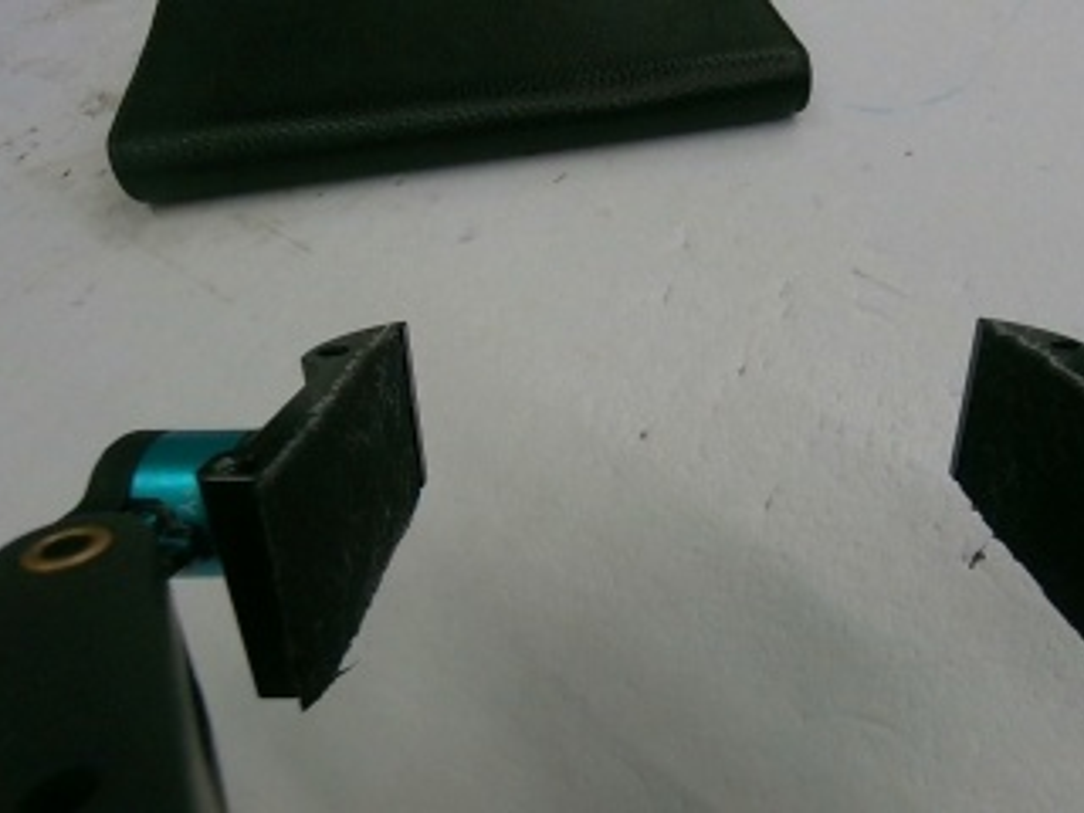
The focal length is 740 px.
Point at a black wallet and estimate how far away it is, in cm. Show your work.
Location: (293, 93)
Opposite edges: (123, 101), (804, 101)
Size in pixels = 804 − 123 = 681 px
Actual size ≈ 18.3 cm
Depth = focal length × actual size ÷ size in pixels = 740 × 18.3 ÷ 681 = 19.9 cm
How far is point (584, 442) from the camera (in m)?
0.151
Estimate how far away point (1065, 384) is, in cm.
8.6
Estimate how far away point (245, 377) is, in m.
0.162
